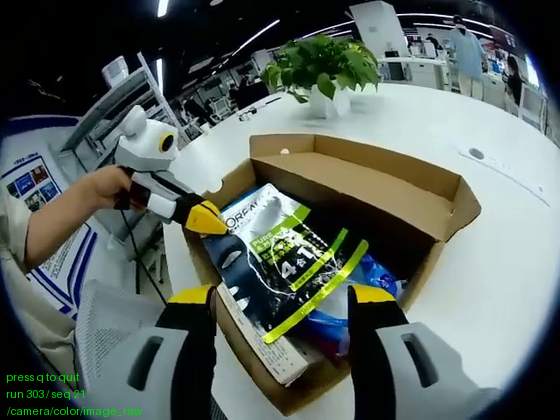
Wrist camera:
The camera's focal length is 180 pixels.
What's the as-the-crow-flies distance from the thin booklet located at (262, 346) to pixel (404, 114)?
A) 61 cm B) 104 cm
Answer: A) 61 cm
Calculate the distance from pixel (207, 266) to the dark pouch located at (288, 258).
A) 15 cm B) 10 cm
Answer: B) 10 cm
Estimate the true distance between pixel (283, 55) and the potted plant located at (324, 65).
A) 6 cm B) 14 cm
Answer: B) 14 cm
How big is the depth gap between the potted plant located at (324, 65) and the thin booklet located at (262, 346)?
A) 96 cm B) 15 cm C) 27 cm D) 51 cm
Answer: C) 27 cm
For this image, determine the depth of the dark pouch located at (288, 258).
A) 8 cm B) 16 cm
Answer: B) 16 cm
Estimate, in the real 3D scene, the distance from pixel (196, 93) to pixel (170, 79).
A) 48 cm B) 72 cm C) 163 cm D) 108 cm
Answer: D) 108 cm
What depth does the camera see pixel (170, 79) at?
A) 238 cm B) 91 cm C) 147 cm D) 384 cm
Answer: D) 384 cm
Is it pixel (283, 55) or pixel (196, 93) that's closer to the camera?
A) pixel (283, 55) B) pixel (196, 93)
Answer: A) pixel (283, 55)
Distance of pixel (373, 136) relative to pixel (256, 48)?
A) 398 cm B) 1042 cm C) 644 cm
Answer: C) 644 cm
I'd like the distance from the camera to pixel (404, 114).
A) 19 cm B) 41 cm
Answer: B) 41 cm
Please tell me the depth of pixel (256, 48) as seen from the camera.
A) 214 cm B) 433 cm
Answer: B) 433 cm
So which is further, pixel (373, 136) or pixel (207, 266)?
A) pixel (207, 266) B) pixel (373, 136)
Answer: B) pixel (373, 136)
